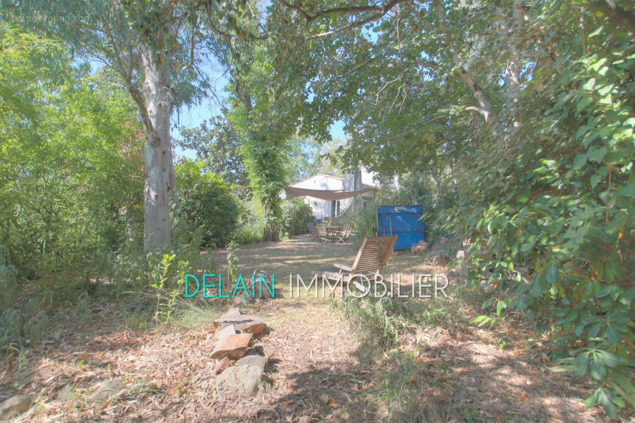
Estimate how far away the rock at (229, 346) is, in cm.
264.8
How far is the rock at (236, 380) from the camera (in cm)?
236.5
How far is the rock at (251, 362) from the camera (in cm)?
251.2
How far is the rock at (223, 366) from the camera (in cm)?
252.3
